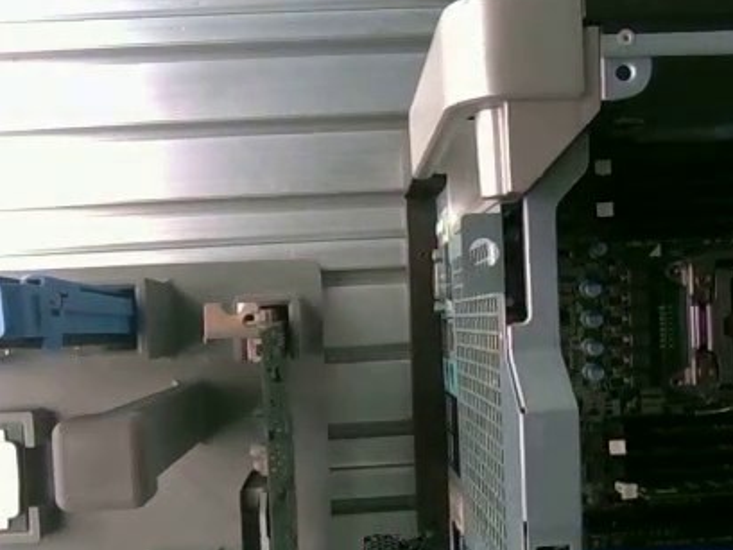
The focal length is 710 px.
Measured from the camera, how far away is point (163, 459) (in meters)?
0.255

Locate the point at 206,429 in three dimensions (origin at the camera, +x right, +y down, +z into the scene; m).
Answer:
(-0.082, 0.079, 0.356)

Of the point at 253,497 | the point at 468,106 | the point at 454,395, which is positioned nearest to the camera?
the point at 468,106

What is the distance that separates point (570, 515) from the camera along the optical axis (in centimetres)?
19.6

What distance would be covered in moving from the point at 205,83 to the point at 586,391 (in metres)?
0.250

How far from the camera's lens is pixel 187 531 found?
0.351 m

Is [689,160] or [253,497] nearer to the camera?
[253,497]

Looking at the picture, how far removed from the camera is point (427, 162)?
28.8 centimetres

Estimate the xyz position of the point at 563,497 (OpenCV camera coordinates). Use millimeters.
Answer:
(56, 64, 196)

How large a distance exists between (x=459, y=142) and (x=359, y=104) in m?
0.128

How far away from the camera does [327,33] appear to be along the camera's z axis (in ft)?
1.236

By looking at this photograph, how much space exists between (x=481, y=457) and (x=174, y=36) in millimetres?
263

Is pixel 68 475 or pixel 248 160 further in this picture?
pixel 248 160

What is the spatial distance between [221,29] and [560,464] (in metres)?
0.285

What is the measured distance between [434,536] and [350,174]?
190 millimetres

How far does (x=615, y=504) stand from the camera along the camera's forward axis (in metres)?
0.343

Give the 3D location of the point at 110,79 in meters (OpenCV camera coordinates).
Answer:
(-0.132, -0.100, 0.373)

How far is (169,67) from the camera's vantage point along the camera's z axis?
0.374m

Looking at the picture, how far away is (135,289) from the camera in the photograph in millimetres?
322

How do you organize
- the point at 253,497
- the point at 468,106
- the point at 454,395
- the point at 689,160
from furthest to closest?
the point at 689,160 → the point at 454,395 → the point at 253,497 → the point at 468,106

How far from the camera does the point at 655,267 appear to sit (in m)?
0.353

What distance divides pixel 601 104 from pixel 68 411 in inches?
11.28

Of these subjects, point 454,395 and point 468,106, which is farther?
point 454,395
